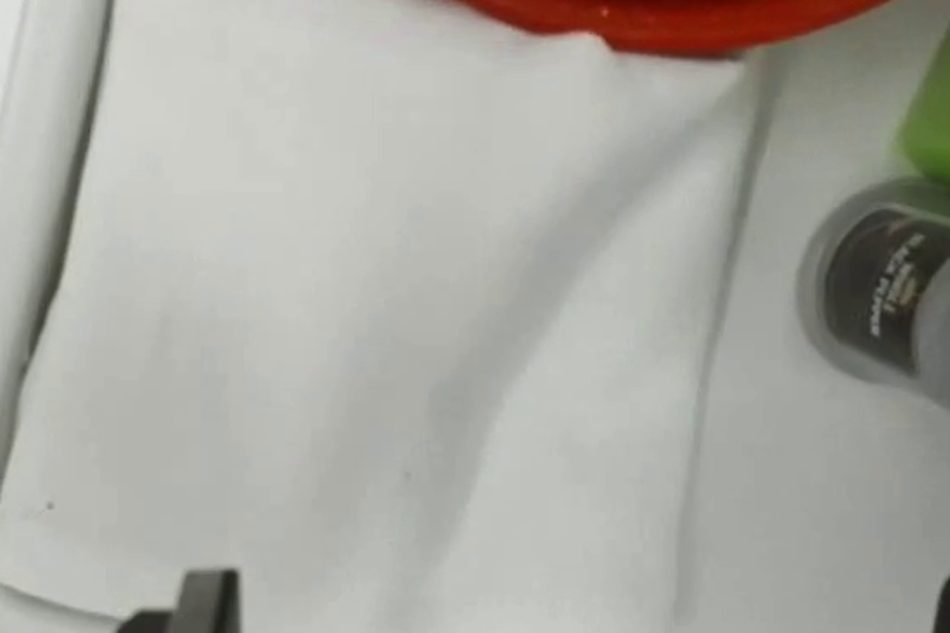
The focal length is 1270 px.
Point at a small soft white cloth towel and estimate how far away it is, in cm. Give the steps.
Position in the image: (374, 351)
Edge pixels: (64, 261), (695, 401)
Size in the image = √((695 - 64)² + (401 - 261)²) = 646 px
Real size ≈ 13.9 cm
Depth = focal length · real size / size in the image = 1270 · 13.9 / 646 = 27.3 cm
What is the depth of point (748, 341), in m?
0.29
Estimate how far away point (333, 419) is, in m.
0.26
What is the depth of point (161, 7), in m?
0.25
